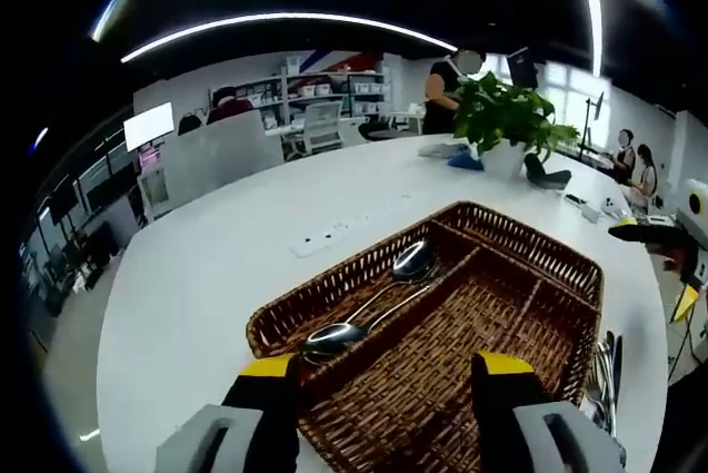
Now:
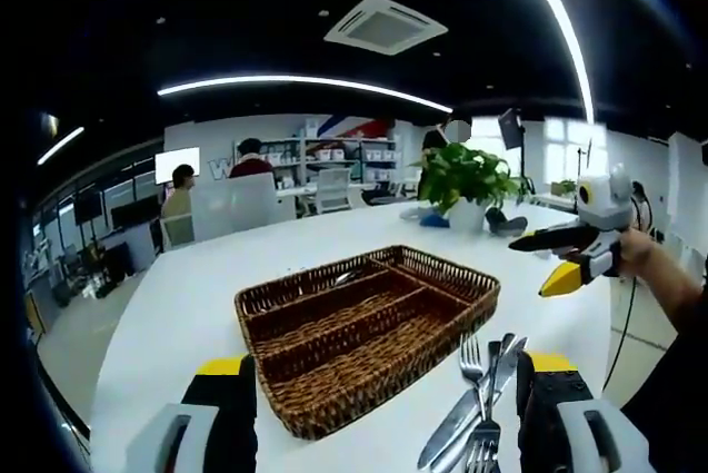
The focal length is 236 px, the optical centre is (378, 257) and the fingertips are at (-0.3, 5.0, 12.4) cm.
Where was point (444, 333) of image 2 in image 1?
[584, 355]
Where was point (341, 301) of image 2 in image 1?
[425, 306]
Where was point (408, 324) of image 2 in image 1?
[522, 334]
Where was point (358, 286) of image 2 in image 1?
[449, 281]
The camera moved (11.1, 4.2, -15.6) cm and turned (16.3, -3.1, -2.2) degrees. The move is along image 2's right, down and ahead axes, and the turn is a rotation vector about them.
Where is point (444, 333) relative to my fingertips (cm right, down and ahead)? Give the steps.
In image 1: (584, 355)
Lens distortion: too large to triangulate
Depth by eye ≈ 24.0 cm
Right of the camera ≈ 7.2 cm
Down from the camera ≈ 8.3 cm
Offset = (right, down, depth) − fingertips = (7.2, 8.3, 24.0) − (-0.3, 5.0, 12.4) = (7.5, 3.3, 11.6) cm
Between the fingers? no
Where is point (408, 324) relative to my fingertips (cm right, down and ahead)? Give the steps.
In image 1: (522, 334)
Lens distortion: too large to triangulate
Depth by eye ≈ 31.8 cm
Right of the camera ≈ 4.2 cm
Down from the camera ≈ 9.4 cm
Offset = (right, down, depth) − fingertips = (4.2, 9.4, 31.8) − (-0.3, 5.0, 12.4) = (4.5, 4.4, 19.4) cm
Between the fingers? no
